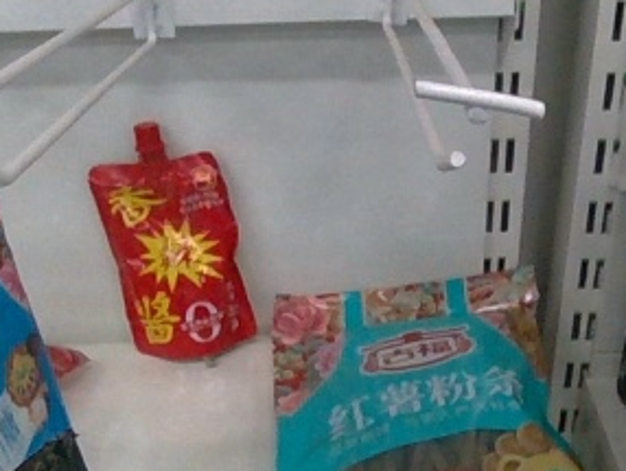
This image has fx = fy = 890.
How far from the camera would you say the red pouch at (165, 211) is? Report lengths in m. around 0.631 m
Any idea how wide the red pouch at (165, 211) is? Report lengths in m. around 0.092 m
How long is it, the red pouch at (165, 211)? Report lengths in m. around 0.179 m
